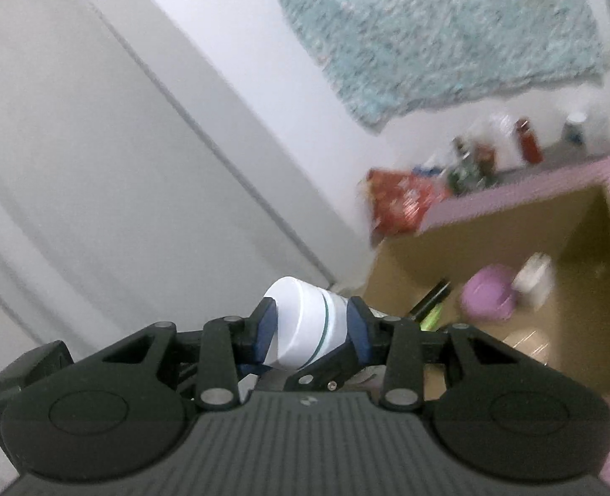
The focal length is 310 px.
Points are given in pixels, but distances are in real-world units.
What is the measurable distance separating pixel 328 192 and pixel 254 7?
2.936 feet

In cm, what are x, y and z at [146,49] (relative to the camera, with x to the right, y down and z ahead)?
(-64.2, -78.2, 94.8)

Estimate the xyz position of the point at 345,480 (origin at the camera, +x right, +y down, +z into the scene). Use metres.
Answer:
(0.006, 0.037, 0.039)

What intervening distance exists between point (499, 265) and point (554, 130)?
1.160m

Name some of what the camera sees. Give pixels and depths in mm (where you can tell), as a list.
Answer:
- red snack bag (402, 201): 1066 mm
- white jar (305, 324)
- dark bottle (431, 300): 433 mm
- pink striped mat (515, 191)
- purple round container (490, 298): 363 mm
- open cardboard box (582, 310)

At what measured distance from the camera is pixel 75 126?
864 mm

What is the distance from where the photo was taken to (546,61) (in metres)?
0.775

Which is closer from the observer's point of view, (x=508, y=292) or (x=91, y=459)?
(x=91, y=459)

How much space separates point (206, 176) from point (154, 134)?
281 millimetres

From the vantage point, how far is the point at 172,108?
112.1 cm

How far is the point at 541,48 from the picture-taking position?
749 millimetres

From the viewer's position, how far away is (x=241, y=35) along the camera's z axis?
39.37 inches

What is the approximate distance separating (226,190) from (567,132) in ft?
4.940

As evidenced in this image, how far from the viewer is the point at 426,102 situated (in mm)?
1207

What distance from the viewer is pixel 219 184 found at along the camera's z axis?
1238 mm

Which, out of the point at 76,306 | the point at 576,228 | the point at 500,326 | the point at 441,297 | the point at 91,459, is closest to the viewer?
the point at 91,459

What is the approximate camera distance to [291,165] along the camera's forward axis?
1.108m

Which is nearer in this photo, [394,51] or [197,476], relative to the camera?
[197,476]
